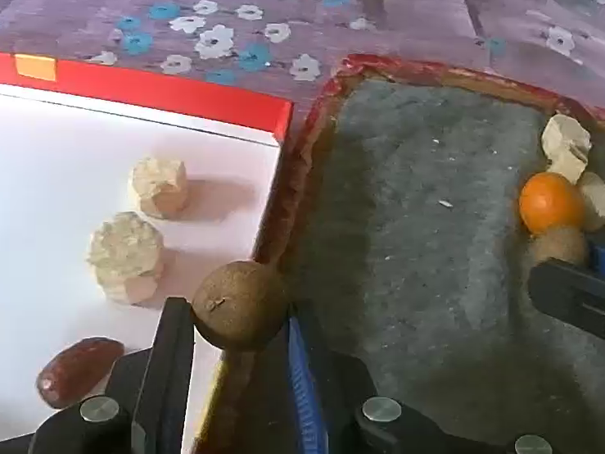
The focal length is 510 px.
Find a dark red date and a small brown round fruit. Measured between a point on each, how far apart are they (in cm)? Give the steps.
Dark red date: pixel (71, 372), depth ≈ 14.9 cm
Small brown round fruit: pixel (240, 302), depth ≈ 11.2 cm
Gap in the image plane ≈ 6.2 cm
Depth gap = 14.9 - 11.2 = 3.7 cm
Total distance = sqrt(gap in the image plane^2 + depth gap^2) = sqrt(6.2^2 + 3.7^2) = 7.2 cm
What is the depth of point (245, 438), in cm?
14.7
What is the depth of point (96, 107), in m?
0.248
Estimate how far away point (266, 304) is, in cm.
11.4
